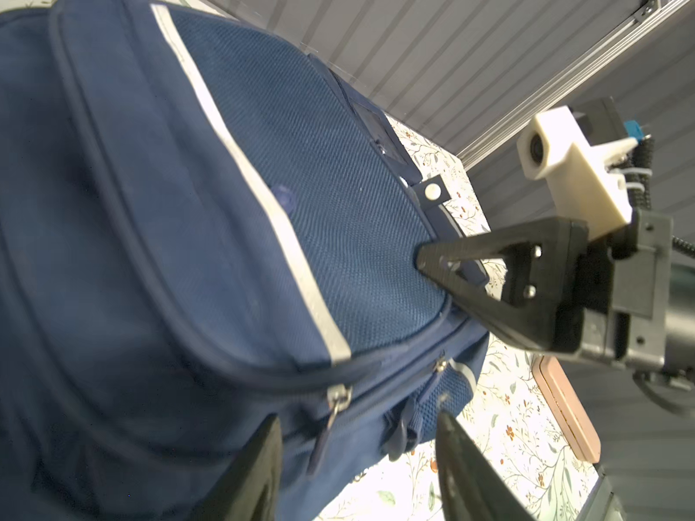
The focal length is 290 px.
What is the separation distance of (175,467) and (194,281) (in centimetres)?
5.9

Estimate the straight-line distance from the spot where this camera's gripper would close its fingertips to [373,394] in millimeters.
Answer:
43

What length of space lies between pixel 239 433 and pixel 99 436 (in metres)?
0.042

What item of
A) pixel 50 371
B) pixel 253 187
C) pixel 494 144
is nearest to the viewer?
pixel 50 371

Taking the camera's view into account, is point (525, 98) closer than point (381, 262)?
No

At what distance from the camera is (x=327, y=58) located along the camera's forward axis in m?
0.519

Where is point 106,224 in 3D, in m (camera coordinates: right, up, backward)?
(-0.091, 0.013, -0.112)

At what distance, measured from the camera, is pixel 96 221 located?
11.2cm

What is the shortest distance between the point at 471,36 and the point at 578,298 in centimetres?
56.6

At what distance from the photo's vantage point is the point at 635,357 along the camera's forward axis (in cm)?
11.3

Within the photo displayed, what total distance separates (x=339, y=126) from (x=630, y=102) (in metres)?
0.715

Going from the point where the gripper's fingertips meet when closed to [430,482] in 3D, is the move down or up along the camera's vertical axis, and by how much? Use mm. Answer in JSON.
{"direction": "down", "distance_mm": 160}

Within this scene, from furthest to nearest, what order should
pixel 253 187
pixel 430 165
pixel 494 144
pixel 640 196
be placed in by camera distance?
pixel 494 144
pixel 430 165
pixel 640 196
pixel 253 187

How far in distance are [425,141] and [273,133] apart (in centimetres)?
59.4

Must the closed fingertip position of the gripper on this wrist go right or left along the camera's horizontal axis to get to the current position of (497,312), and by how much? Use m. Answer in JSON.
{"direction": "right", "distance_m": 0.076}

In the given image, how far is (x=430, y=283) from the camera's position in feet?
0.547

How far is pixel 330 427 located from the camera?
125 millimetres

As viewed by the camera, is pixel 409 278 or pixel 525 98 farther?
pixel 525 98

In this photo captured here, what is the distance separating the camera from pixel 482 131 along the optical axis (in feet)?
2.475

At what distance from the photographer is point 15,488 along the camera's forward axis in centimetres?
9.7

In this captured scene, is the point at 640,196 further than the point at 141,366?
Yes

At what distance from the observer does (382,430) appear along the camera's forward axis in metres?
0.180

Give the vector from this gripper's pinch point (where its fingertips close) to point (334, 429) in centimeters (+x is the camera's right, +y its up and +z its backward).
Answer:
(-0.8, -2.0, -3.5)

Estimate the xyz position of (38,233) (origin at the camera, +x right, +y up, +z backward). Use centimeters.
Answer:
(-10.6, 0.9, -10.3)

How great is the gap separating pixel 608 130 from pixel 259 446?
0.713 feet

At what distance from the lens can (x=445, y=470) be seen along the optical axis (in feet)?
0.268

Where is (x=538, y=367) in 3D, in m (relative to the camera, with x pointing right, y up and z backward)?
(0.352, -0.184, -0.528)
